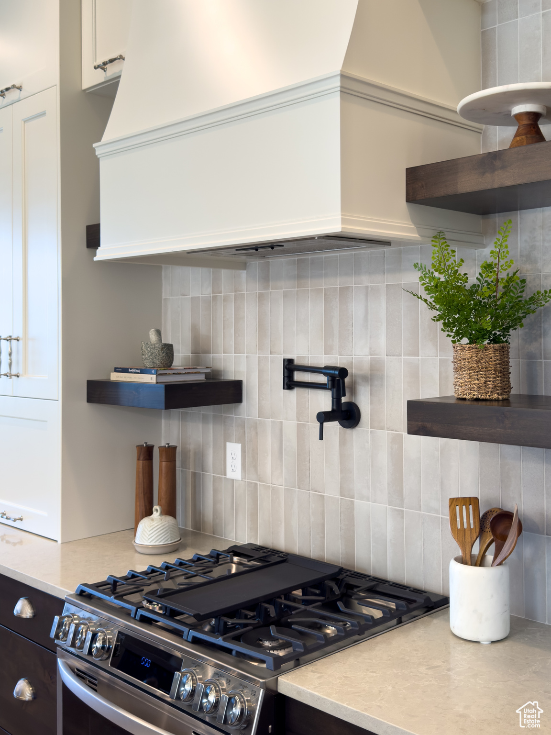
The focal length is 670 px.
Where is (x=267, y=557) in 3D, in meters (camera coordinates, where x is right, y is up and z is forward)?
(-0.02, -0.55, 1.94)

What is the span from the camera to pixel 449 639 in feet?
4.73

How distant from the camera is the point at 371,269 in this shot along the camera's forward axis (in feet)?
5.88

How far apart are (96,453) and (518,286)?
1491 millimetres

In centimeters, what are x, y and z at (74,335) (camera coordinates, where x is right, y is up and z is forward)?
(-66, 10, 221)

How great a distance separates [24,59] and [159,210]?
3.30 feet

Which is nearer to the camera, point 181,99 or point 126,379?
point 181,99

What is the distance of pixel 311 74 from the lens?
1.37 meters

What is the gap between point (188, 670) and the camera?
4.39 feet

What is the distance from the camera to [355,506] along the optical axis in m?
1.86

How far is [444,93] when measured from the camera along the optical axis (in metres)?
1.53

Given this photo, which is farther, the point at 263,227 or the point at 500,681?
the point at 263,227

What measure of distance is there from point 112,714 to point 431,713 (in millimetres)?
731

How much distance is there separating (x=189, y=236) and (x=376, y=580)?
1.00 m

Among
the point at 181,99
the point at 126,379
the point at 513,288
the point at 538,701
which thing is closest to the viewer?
the point at 538,701

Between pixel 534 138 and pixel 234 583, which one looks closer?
pixel 534 138

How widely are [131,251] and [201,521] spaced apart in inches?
39.4

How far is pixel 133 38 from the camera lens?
183cm

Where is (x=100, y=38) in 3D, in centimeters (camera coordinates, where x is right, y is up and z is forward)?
(-56, 105, 214)

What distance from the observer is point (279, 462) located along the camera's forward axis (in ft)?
6.77

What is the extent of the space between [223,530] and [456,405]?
117 centimetres

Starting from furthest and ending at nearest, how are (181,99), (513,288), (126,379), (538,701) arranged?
(126,379), (181,99), (513,288), (538,701)

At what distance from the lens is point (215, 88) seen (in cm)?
157
